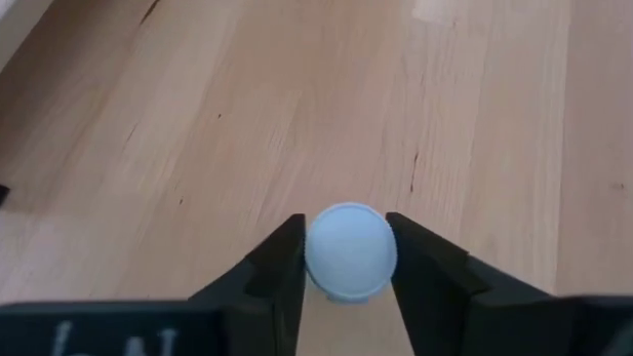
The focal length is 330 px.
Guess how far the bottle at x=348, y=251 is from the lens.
Somewhere near 9.1 cm.

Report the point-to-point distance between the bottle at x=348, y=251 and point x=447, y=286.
Best guess: 2.9 cm.

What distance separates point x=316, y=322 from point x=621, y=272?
roughly 14.5 cm

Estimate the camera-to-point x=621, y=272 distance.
It's about 15.3 cm away.

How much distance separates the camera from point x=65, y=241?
About 14.9 cm.

